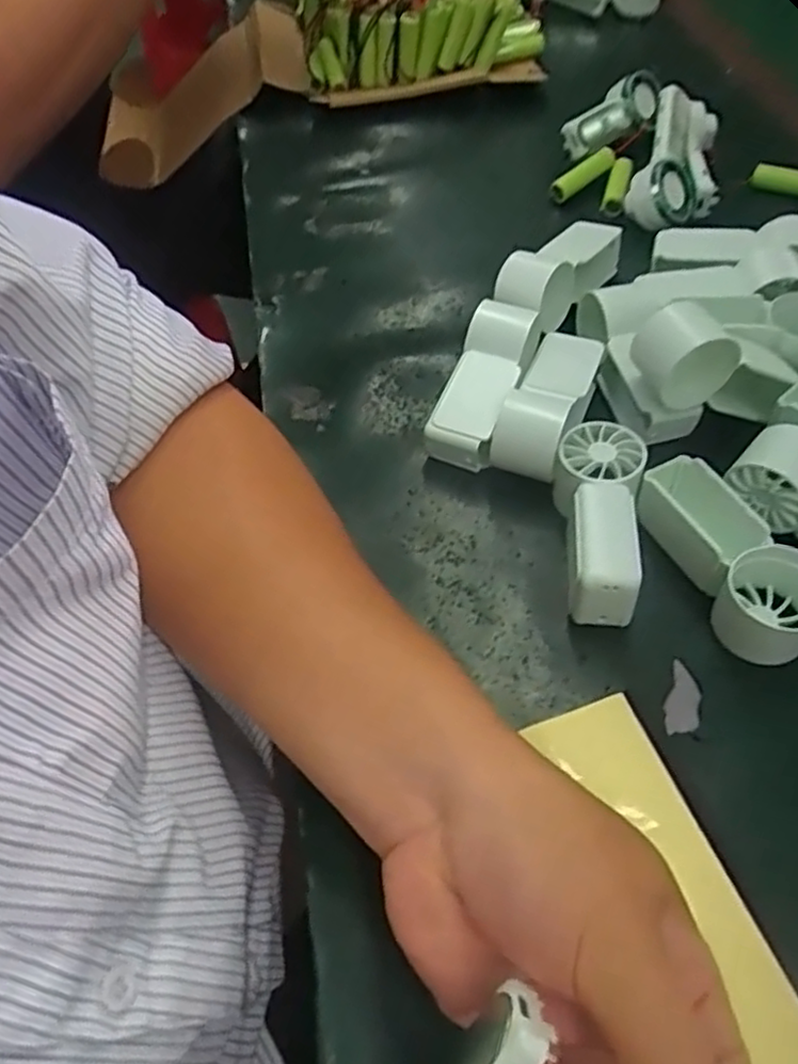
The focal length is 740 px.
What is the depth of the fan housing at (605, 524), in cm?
33.1
